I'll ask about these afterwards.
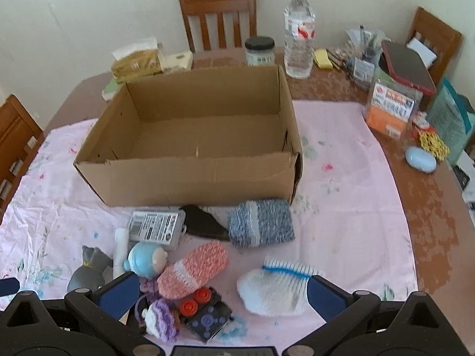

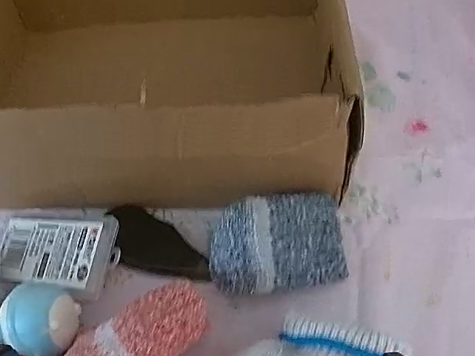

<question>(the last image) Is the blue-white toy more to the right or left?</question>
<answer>left</answer>
